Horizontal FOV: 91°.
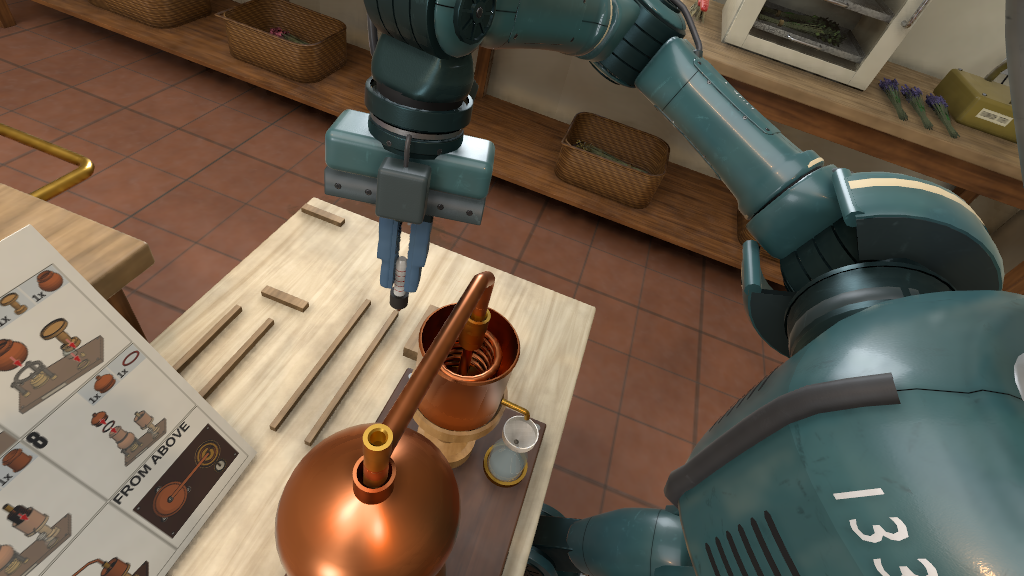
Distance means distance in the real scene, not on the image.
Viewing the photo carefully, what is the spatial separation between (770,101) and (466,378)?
1506 millimetres

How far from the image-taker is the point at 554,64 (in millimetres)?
2281

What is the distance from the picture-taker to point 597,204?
200.3 centimetres

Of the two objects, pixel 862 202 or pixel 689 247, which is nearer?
pixel 862 202

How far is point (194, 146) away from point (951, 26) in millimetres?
2855

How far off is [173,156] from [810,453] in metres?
2.312

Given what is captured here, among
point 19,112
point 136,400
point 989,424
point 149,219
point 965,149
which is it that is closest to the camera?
point 989,424

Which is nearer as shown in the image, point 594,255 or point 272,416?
point 272,416

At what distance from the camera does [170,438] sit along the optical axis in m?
0.471

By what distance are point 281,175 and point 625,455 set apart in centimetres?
165.5

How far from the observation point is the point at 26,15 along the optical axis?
2.387 meters

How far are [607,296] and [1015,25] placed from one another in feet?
5.750

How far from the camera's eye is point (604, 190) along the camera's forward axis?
2020mm

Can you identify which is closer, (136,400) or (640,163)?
(136,400)

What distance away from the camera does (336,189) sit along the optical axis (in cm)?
34.8

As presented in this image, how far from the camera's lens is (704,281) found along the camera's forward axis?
214.2 centimetres

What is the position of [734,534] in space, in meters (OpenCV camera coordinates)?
(0.129, 0.143, 0.292)

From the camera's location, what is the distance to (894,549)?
0.704ft

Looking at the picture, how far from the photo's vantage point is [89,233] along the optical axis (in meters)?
0.565

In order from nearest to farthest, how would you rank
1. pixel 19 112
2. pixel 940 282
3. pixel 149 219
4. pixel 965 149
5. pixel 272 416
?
pixel 940 282
pixel 272 416
pixel 965 149
pixel 149 219
pixel 19 112

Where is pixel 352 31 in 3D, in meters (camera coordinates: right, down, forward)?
(-0.783, -1.259, 2.472)

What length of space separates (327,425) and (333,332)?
139mm

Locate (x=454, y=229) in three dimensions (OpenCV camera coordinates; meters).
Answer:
(-0.230, -0.234, 2.017)
